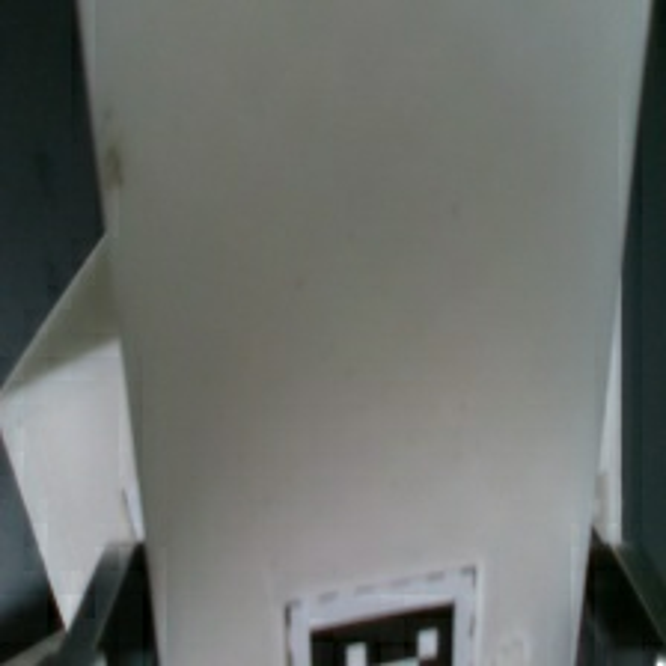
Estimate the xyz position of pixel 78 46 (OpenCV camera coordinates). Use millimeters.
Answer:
(-109, -67, 198)

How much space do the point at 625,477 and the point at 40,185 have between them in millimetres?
318

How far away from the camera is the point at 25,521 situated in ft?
0.773

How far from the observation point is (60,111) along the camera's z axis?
0.664 feet

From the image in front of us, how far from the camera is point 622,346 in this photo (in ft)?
0.842

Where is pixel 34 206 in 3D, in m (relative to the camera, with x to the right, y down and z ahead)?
(-0.134, -0.030, 0.209)

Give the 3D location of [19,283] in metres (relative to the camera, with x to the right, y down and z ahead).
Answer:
(-0.145, -0.011, 0.214)

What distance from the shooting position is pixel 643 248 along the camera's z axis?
247mm

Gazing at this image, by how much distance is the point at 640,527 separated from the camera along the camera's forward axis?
0.284 meters

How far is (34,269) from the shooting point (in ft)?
0.702

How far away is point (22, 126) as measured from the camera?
0.662ft

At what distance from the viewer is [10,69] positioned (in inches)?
7.75

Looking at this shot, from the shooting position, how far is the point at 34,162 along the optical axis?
205 mm

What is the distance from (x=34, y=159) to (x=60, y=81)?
23mm
